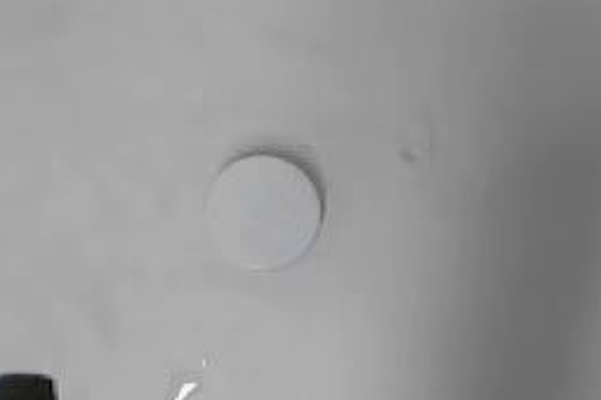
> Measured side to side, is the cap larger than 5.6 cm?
No.
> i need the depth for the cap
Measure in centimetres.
~39.0 cm.
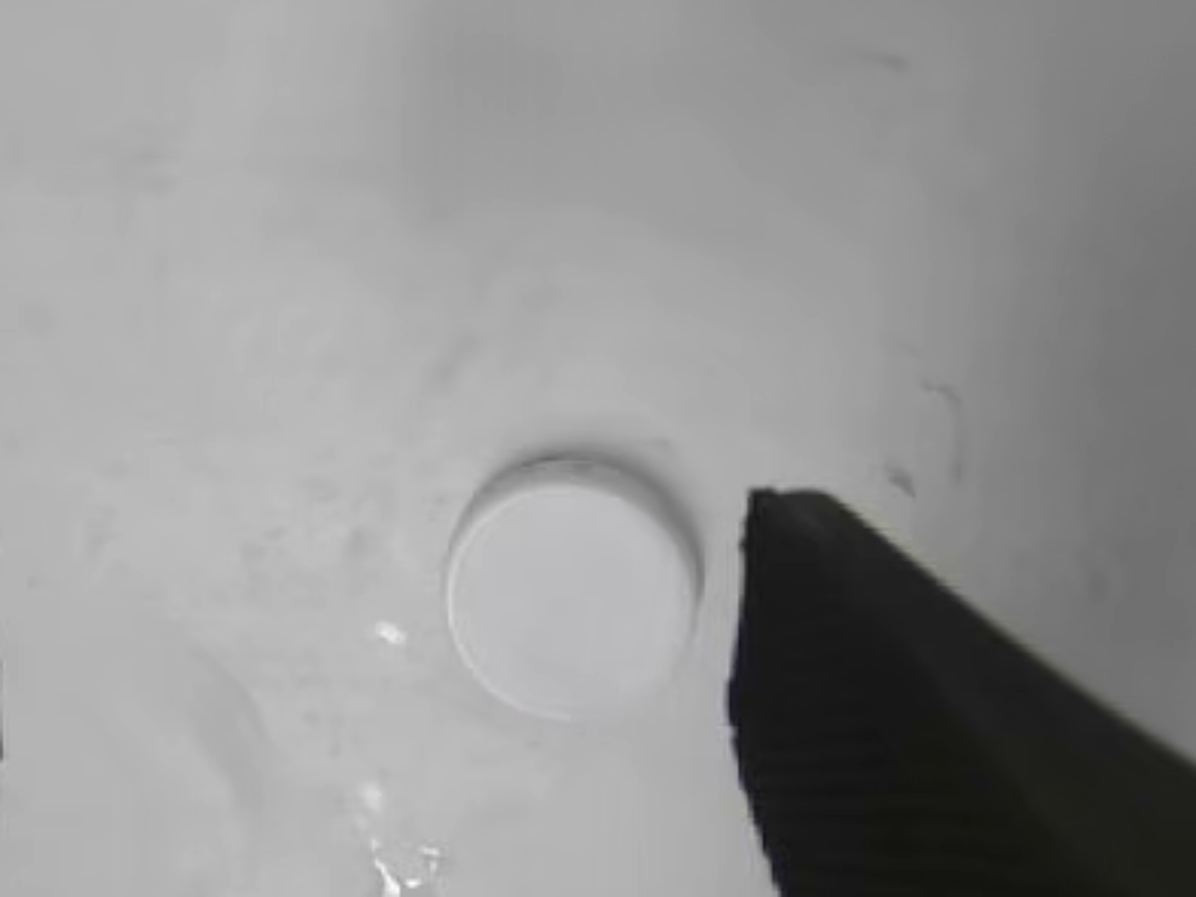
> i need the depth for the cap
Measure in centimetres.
~23.5 cm.
